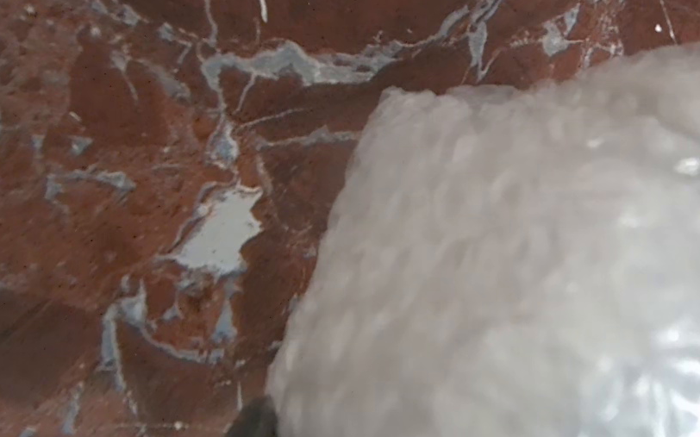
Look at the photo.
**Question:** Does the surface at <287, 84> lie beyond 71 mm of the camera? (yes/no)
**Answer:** yes

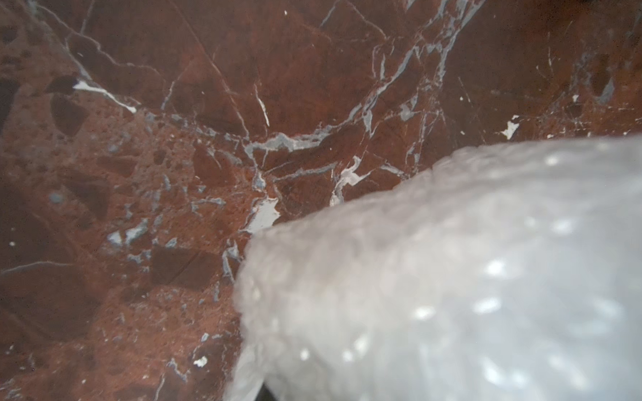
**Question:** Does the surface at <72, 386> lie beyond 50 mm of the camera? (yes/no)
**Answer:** yes

